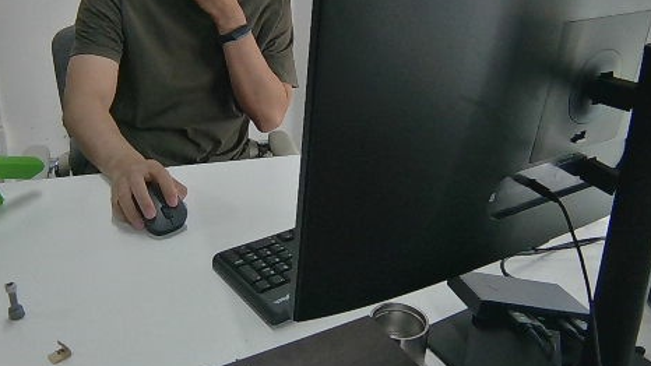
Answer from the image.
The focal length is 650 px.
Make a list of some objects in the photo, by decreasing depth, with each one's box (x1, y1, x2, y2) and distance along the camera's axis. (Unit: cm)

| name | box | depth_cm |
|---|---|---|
| office chair | [52, 25, 299, 176] | 142.4 |
| black keyboard | [212, 229, 298, 325] | 74.9 |
| small grey metal bolt | [4, 282, 25, 320] | 68.8 |
| metal cup | [370, 303, 429, 366] | 64.0 |
| black rectangular box | [447, 272, 590, 319] | 63.3 |

